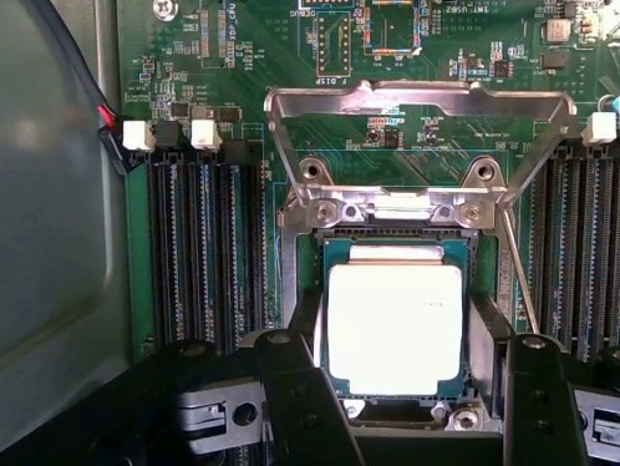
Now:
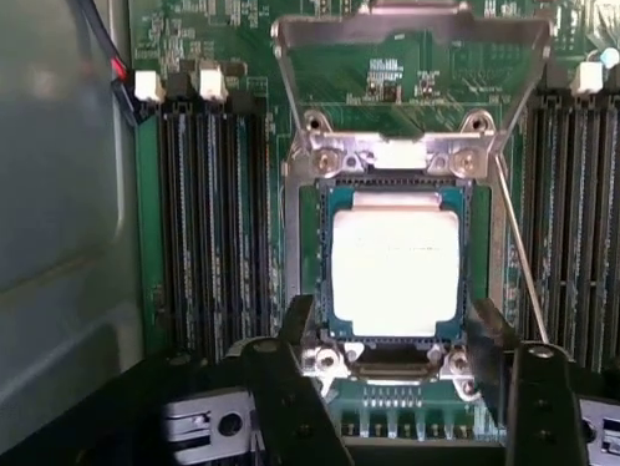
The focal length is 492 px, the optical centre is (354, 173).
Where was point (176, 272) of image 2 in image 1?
[167, 324]
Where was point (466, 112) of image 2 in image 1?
[471, 159]
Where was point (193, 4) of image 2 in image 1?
[185, 46]
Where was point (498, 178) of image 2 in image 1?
[505, 229]
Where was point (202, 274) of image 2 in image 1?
[194, 327]
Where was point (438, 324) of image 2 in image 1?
[441, 383]
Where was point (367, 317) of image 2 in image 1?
[366, 374]
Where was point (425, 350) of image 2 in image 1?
[428, 407]
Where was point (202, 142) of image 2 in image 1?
[194, 190]
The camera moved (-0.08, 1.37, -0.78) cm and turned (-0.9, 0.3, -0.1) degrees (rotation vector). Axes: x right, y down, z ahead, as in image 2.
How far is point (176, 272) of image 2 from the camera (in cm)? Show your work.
Same point in image 1: (167, 324)
Lens distortion: small
Without the rotation = (167, 324) rotated by (0.9, -0.3, 0.1) degrees = (165, 316)
Disparity in y = 316 - 272 = 44 px
Pixels from centre = 316 - 173 = 143 px
Depth = (focal length × move down - pixels from centre × move ahead) / disparity = (492 × 1.37 - 143 × (-0.78)) / 44 = (674.04 - (-111.54)) / 44 = 785.58 / 44 = 17.9 cm
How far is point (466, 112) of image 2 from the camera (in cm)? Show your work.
Same point in image 1: (471, 159)
Lens distortion: small
Without the rotation = (471, 159) rotated by (0.9, -0.3, 0.1) degrees = (468, 151)
Disparity in y = 151 - 112 = 39 px
Pixels from centre = 151 - 173 = -22 px
Depth = (focal length × move down - pixels from centre × move ahead) / disparity = (492 × 1.37 - (-22) × (-0.78)) / 39 = (674.04 - 17.16) / 39 = 656.88 / 39 = 16.8 cm
